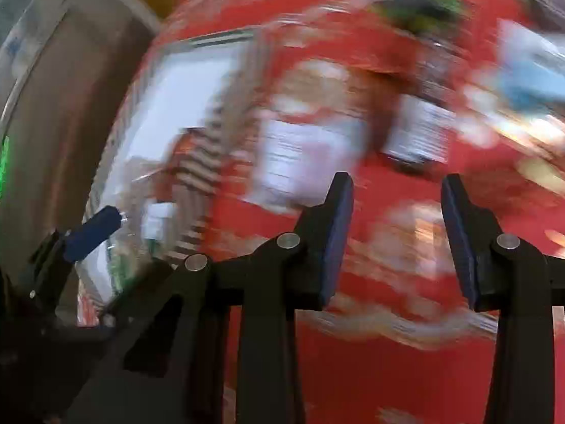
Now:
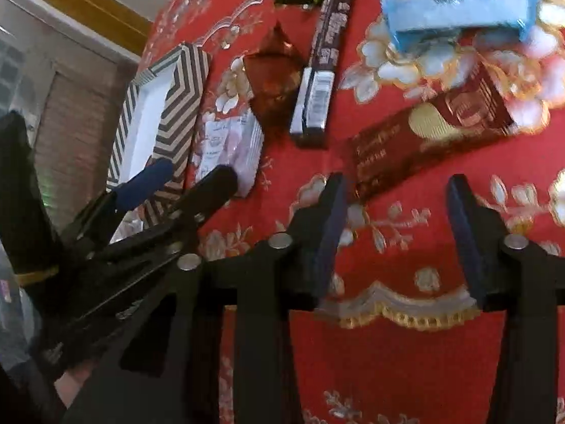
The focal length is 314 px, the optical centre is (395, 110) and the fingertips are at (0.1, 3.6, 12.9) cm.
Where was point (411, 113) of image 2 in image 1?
[519, 163]
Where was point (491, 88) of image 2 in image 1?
out of view
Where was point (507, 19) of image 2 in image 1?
out of view
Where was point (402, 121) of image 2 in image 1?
[512, 167]
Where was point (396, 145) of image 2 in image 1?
[502, 187]
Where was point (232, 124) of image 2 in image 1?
[319, 133]
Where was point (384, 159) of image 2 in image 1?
[491, 197]
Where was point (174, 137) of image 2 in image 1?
[225, 124]
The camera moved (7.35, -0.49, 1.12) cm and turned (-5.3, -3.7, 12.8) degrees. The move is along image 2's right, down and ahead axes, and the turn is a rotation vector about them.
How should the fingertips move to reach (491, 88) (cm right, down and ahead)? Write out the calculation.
Same point in image 1: out of view, so can't triangulate
Depth by eye ≈ 12.7 cm
Right of the camera ≈ 4.1 cm
Down from the camera ≈ -0.9 cm
From the fingertips = (right, down, depth) - fingertips = (4.1, -0.9, 12.7) - (0.1, 3.6, 12.9) = (4.0, -4.5, -0.2) cm
If I closed now, would that point be between the fingertips? no
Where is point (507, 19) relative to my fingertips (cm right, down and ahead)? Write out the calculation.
Same point in image 1: out of view, so can't triangulate
Depth by eye ≈ 12.1 cm
Right of the camera ≈ 4.7 cm
Down from the camera ≈ -3.8 cm
From the fingertips = (right, down, depth) - fingertips = (4.7, -3.8, 12.1) - (0.1, 3.6, 12.9) = (4.6, -7.4, -0.8) cm
If I closed now, would that point be between the fingertips? no
